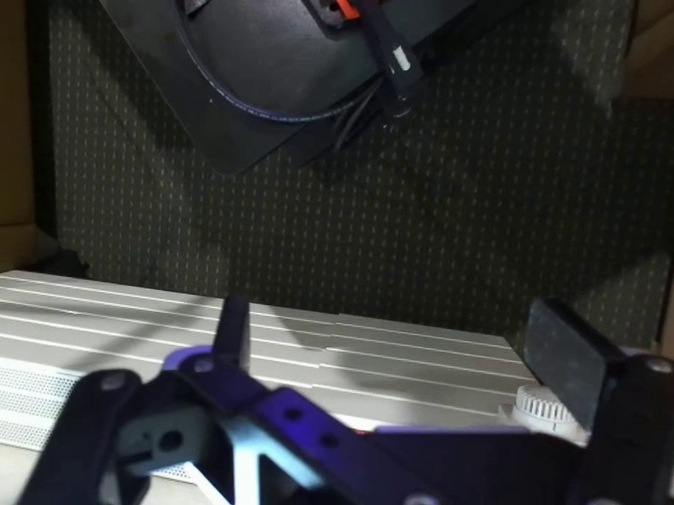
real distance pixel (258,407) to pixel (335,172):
1.089 meters
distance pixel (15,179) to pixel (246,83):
0.893 meters
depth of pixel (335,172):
1.160 meters
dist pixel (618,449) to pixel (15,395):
0.722 meters
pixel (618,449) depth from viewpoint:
0.085 meters
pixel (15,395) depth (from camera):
0.626 meters
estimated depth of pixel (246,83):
0.411 meters
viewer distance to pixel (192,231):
1.213 meters
